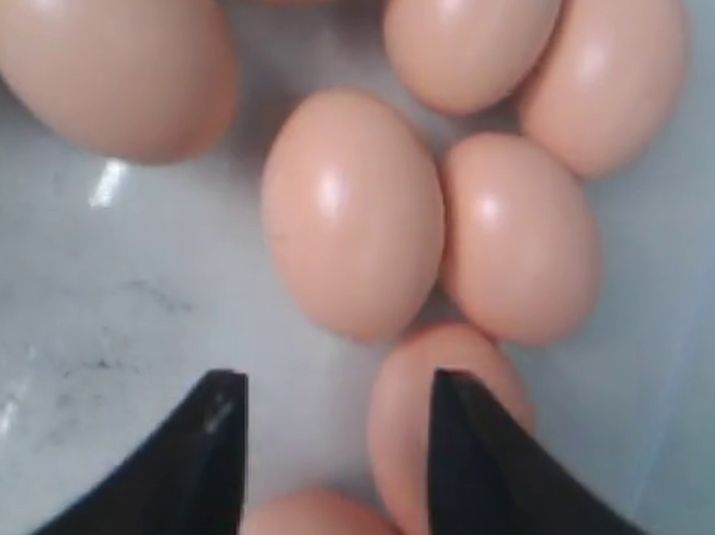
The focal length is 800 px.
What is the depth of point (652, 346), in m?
0.26
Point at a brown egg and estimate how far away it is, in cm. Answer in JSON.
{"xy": [603, 89], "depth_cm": 19.4}
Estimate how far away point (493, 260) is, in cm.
19.0
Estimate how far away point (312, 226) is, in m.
0.17
